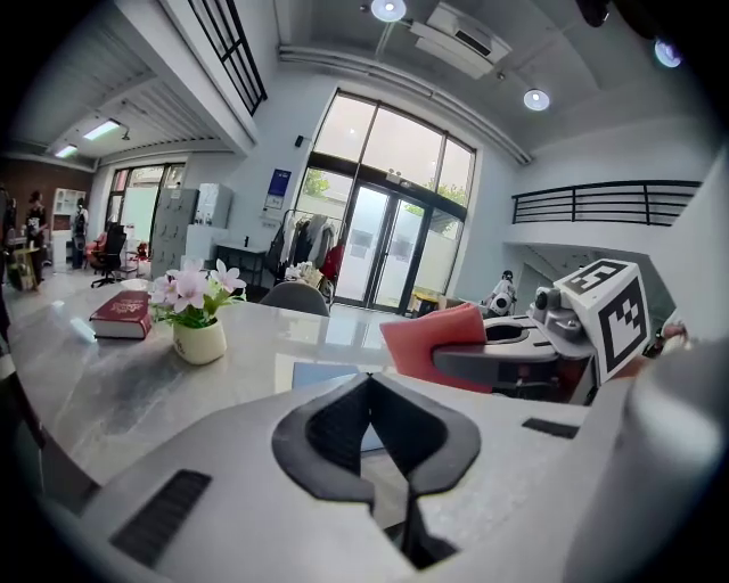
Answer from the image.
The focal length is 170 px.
Q1. Would you say the surface at 316,190 is behind the surface at 267,183, depth-wise, from the camera's view?
A1. yes

Q2. Is the surface at 361,341 more distant from the camera than 0.4m?
A2. yes

Q3. Quick one: depth of the surface at 452,259? [m] Digits only.
A3. 3.68

Q4. Let me know the depth of the surface at 254,186. [m] Digits only.
A4. 2.40

Q5. Depth of the surface at 254,155 from the viewer? [m] Digits only.
A5. 2.26

Q6. the surface at 327,179 further than 2m from cam
A6. yes

Q7. how far is it the surface at 316,190 to the surface at 452,259
[m] Digits only.
A7. 3.25

